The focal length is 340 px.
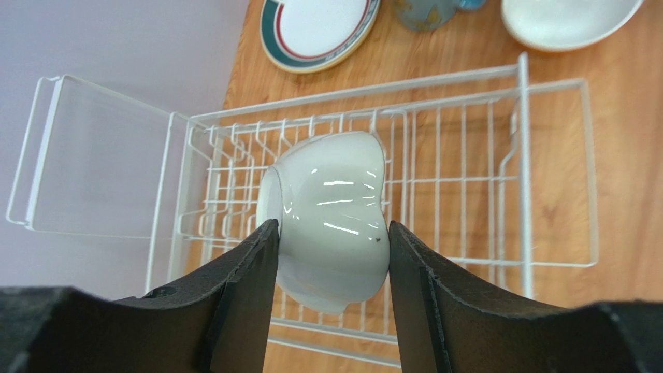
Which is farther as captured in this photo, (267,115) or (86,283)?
(267,115)

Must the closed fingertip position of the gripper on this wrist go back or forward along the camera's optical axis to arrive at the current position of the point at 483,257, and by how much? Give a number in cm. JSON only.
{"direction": "forward", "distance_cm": 22.5}

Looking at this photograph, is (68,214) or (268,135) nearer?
(68,214)

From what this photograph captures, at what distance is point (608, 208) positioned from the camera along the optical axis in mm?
332

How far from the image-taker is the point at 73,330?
35mm

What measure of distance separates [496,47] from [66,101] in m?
0.508

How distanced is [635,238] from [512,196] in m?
0.112

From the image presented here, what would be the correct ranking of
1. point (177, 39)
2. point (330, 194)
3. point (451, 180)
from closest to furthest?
point (330, 194), point (451, 180), point (177, 39)

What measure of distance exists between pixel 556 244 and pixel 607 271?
48mm

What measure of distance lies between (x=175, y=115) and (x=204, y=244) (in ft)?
0.664

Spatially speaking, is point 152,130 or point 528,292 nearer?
point 528,292

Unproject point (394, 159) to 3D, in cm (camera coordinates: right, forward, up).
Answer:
(7.6, 43.5, 3.9)

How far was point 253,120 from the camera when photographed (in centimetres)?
54.6

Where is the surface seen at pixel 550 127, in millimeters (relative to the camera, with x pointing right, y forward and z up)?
(235, 365, 68)

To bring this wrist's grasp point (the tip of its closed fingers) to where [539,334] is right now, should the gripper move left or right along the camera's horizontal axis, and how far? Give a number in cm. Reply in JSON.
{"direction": "right", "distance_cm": 2.8}

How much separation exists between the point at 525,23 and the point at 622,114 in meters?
0.141

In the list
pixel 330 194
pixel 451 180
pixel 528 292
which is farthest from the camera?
pixel 451 180

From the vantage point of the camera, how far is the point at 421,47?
0.443 metres

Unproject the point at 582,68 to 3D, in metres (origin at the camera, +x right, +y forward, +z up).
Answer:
(0.267, 0.360, 0.131)

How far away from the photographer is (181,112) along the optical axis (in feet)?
1.684

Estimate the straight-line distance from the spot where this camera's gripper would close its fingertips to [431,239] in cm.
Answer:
27.9

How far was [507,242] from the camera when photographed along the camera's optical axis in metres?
0.366

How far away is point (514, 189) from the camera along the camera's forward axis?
371 millimetres

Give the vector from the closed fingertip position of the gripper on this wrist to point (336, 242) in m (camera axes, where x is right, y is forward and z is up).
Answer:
(0.001, -0.008, -0.003)

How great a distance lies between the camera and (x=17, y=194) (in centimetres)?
35.5

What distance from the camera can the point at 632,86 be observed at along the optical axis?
13.34 inches
